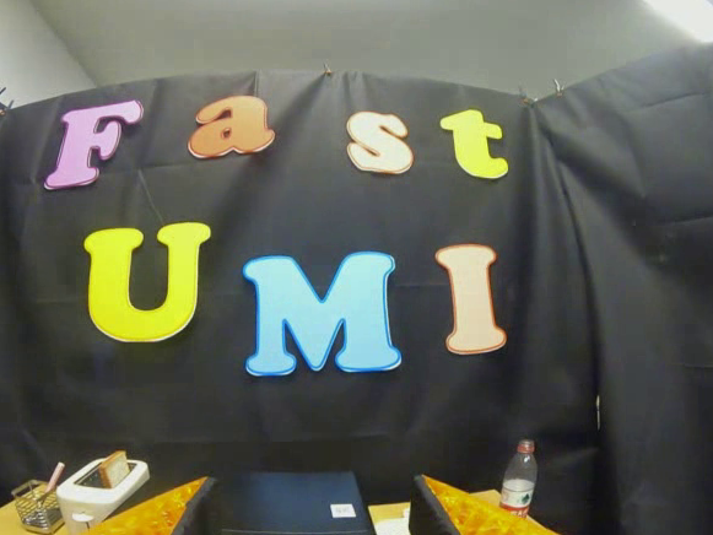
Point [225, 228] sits 95.5 centimetres from the camera.
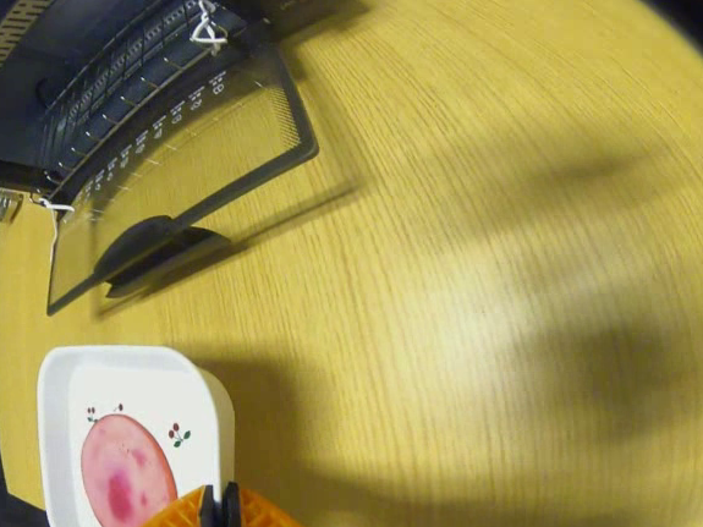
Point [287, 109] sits 17.8 centimetres from the camera.
